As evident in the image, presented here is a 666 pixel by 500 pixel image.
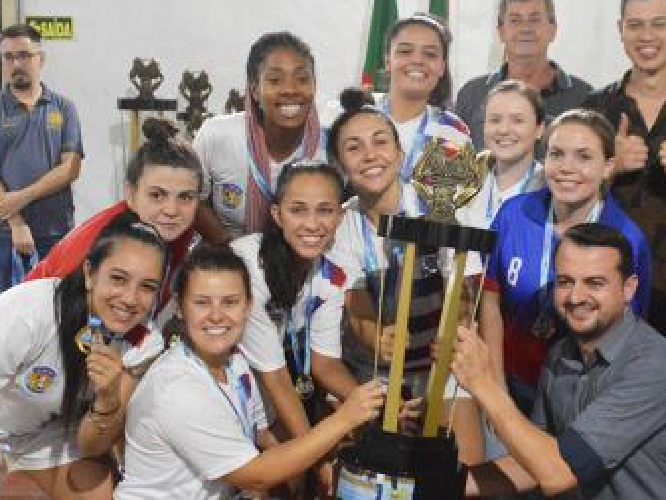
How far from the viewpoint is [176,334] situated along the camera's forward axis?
2735 millimetres

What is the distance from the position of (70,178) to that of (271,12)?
1540mm

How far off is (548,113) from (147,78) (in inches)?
132

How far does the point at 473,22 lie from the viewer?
665 cm

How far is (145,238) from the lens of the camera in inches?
102

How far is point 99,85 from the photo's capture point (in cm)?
669

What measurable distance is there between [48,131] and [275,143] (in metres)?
2.96

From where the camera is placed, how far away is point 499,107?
3.03m

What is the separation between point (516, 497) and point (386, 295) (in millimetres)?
633

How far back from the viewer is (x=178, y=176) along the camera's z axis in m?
2.95

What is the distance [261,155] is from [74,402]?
0.92 meters

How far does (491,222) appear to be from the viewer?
3052 millimetres

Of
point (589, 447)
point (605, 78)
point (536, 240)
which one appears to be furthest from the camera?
point (605, 78)

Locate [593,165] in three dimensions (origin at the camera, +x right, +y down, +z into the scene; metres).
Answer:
(0.64, -0.21, 2.78)

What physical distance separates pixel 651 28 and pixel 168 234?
1.46 m

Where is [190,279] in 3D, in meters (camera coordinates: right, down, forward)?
(-0.31, 0.07, 2.61)

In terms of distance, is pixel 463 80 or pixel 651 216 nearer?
pixel 651 216

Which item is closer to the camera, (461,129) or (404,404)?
(404,404)

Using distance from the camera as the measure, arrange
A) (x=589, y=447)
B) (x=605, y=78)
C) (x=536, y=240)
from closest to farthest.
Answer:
(x=589, y=447)
(x=536, y=240)
(x=605, y=78)

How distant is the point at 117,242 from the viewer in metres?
2.59

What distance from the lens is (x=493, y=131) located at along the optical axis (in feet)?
9.99

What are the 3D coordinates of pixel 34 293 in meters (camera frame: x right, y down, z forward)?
(-0.65, 0.10, 2.64)

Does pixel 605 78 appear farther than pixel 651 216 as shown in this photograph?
Yes
